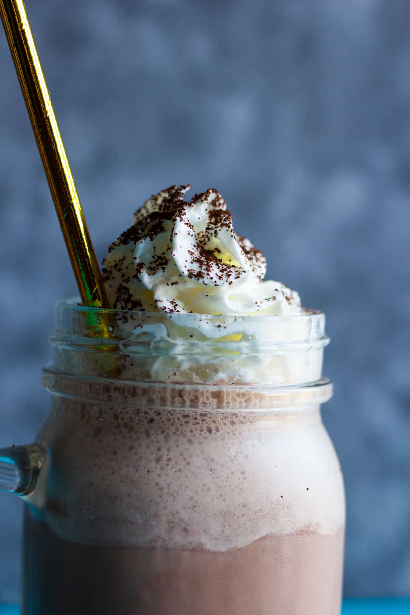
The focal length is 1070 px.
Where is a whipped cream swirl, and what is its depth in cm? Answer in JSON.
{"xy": [191, 262], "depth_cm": 27.1}
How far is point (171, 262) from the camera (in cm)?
27.3
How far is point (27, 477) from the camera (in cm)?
26.9
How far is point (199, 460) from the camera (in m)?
0.253
